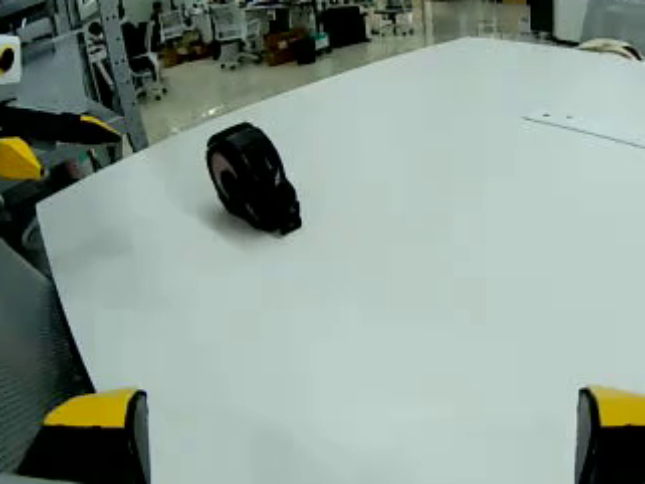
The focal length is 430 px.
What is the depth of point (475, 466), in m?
0.169
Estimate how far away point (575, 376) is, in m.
0.204
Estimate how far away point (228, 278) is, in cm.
31.8
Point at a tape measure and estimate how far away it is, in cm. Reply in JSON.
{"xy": [244, 161], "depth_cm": 34.6}
